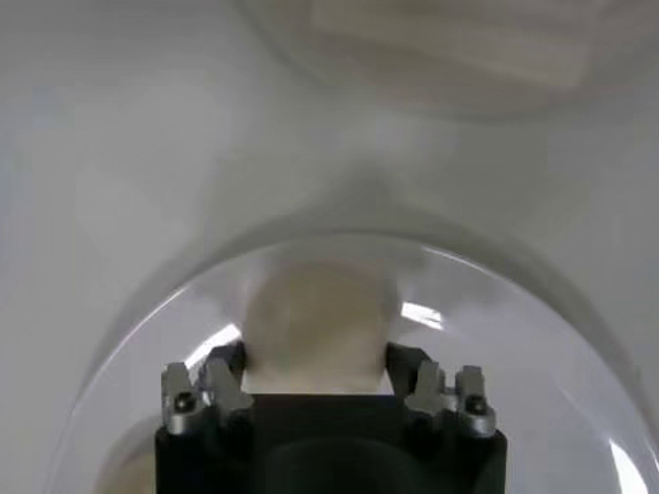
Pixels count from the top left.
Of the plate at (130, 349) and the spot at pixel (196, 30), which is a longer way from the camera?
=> spot at pixel (196, 30)
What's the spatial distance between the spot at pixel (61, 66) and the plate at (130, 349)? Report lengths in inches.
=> 7.3
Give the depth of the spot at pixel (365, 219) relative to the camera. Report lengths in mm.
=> 258
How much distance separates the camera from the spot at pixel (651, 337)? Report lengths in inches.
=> 10.1
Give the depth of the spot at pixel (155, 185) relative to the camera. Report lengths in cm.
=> 25.9
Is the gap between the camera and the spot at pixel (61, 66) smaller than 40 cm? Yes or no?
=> yes
